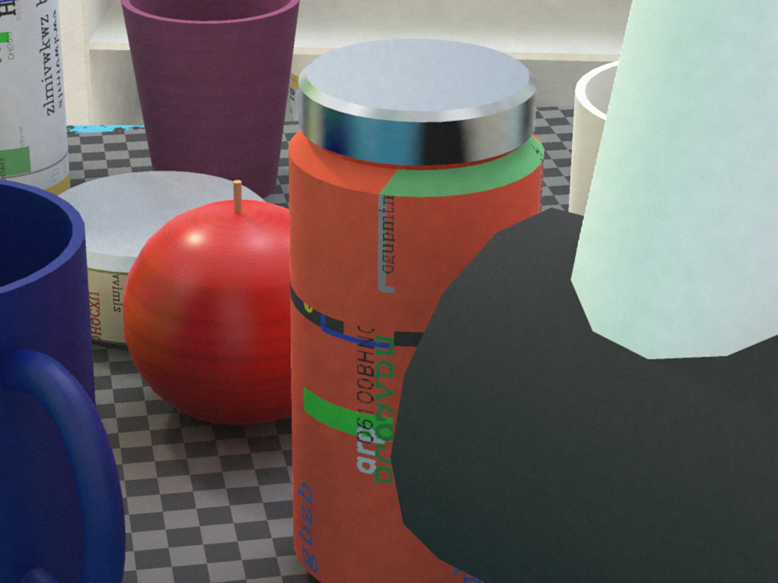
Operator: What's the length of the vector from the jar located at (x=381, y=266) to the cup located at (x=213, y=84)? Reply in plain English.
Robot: Around 28.6 centimetres, point to point.
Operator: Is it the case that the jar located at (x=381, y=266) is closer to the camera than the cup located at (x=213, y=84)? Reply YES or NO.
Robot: YES
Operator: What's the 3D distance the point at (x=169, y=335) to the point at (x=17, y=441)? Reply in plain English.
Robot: My estimate is 11.8 centimetres.
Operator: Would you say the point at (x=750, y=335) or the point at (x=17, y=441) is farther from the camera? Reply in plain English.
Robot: The point at (x=17, y=441).
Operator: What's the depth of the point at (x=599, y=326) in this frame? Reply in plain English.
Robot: Its depth is about 37.8 centimetres.
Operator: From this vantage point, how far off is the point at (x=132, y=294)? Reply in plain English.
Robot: 59.0 centimetres from the camera.
